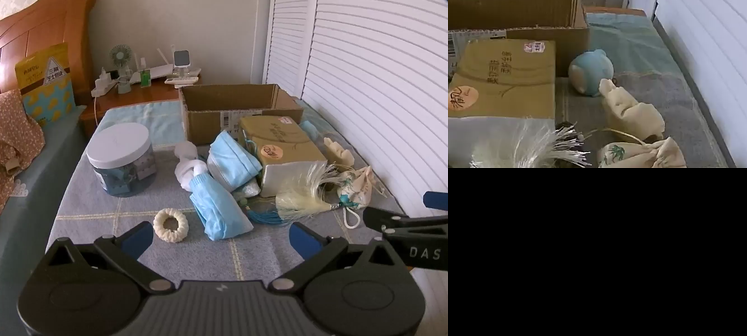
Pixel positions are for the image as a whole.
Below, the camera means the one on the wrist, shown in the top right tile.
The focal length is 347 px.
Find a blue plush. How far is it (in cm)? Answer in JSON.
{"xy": [591, 72], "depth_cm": 35.9}
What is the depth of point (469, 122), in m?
0.256
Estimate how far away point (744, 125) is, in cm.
31.8
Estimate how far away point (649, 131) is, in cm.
31.3
